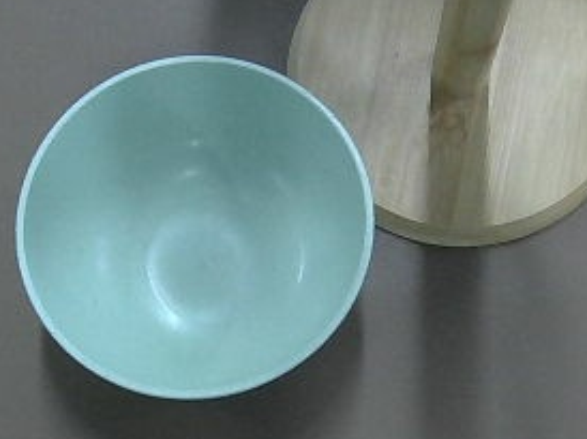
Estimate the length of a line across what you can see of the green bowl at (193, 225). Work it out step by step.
Physical size: about 13.4 cm
Edges: (16, 229), (373, 229)
Size in the image = 373 - 16 = 357 px
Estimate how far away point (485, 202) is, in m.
0.414
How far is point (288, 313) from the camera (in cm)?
39.8
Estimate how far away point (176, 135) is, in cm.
40.6
